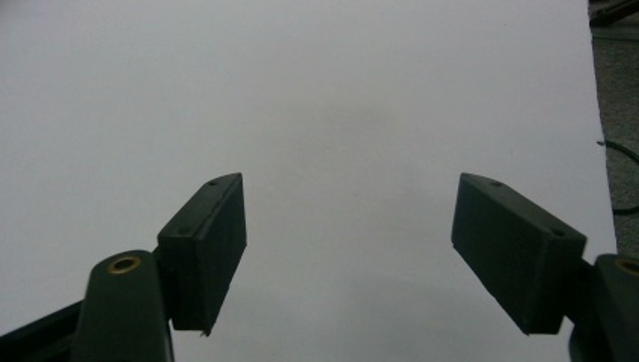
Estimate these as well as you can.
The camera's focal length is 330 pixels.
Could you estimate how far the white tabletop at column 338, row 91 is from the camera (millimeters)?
About 217mm.

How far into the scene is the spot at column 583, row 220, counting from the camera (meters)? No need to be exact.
About 0.16m.

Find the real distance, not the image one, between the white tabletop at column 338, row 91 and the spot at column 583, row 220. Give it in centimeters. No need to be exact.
About 15cm.

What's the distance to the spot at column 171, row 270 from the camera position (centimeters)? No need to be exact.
About 7cm.

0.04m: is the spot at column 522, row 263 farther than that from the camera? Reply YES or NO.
YES.

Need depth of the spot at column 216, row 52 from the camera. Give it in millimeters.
About 251mm.

